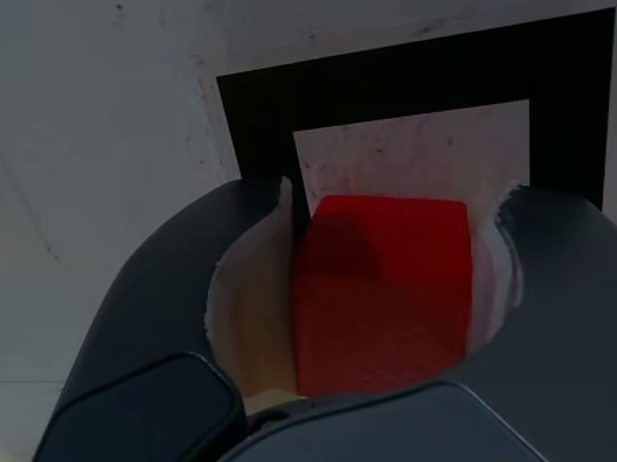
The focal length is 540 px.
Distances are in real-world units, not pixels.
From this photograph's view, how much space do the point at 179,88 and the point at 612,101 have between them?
110mm

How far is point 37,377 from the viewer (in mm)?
217

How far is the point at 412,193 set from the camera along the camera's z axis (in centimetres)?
14.9

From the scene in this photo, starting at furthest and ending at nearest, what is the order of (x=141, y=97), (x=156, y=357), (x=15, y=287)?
(x=15, y=287)
(x=141, y=97)
(x=156, y=357)

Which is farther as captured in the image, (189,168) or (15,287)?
(15,287)

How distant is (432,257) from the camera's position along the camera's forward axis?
12.4 cm

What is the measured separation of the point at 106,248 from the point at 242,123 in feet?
0.22

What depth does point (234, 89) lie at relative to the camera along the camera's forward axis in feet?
0.47

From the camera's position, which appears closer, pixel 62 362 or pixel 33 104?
pixel 33 104

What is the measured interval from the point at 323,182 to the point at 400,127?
2.6 centimetres

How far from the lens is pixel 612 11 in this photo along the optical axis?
0.12 meters

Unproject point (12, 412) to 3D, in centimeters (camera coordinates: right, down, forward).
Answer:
(-13.2, 8.1, 23.1)

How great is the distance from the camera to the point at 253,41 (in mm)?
137

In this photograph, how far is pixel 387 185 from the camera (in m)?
0.15

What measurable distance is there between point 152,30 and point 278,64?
0.04m

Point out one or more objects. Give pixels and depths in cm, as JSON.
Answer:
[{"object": "red cube", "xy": [381, 293], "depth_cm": 11.7}]

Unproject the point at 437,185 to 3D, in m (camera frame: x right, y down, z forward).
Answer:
(0.035, -0.012, 0.147)

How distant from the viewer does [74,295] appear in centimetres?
19.0
